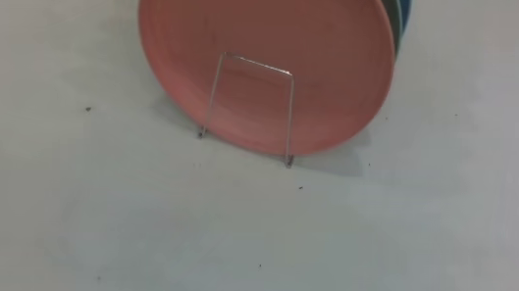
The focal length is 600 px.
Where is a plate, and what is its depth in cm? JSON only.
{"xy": [291, 29], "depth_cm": 47.6}
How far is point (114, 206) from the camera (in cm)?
48.9
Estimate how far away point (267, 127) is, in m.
0.528
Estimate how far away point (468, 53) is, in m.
0.619
